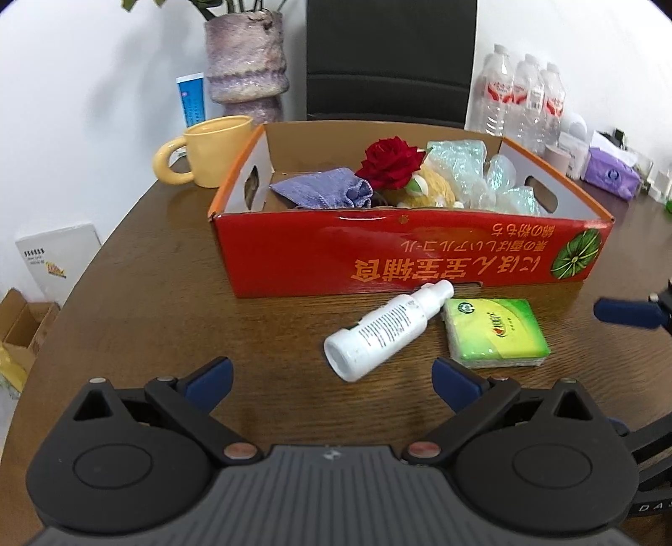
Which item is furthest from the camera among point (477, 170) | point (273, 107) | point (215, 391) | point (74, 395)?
point (273, 107)

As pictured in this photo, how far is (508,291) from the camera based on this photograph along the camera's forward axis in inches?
9.06

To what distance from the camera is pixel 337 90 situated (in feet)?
1.325

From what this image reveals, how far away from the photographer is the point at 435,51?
355mm

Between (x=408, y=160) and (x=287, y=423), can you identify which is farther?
(x=408, y=160)

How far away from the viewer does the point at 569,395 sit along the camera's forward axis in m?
0.074

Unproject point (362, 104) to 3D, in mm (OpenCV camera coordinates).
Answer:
(43, -270, 420)

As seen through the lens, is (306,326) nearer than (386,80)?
Yes

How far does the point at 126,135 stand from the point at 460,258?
2.254ft

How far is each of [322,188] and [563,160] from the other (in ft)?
1.546

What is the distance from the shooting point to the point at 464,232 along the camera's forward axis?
190 mm

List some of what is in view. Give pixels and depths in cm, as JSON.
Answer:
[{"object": "green tissue pack", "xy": [493, 332], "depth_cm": 17.3}, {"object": "brown tabletop", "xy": [159, 294], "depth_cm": 22.8}, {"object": "purple cloth", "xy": [323, 193], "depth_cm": 29.3}, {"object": "red box", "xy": [403, 256], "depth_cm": 20.4}, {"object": "white spray bottle", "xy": [386, 330], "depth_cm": 16.9}]

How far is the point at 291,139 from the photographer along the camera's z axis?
13.99 inches

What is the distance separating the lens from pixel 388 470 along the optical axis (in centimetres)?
5.3

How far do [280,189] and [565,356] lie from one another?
1.012 feet

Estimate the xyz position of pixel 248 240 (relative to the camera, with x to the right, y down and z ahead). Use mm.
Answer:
(-52, -26, 186)

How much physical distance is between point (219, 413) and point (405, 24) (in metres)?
0.507

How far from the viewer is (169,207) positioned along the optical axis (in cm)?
34.1
